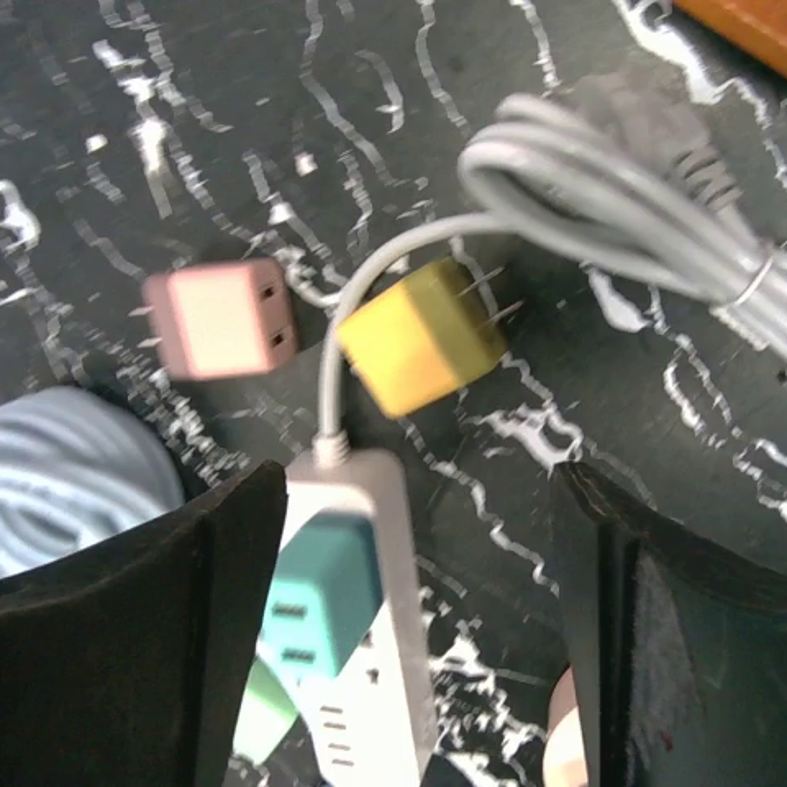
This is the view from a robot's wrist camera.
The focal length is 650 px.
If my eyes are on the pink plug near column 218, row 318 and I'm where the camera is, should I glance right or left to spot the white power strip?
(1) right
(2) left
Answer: 1
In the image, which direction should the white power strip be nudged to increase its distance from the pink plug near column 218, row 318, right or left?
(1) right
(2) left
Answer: 1
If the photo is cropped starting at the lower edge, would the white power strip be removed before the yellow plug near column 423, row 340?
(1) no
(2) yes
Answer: 2
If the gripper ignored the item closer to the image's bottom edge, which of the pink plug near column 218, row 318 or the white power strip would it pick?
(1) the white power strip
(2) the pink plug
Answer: 2
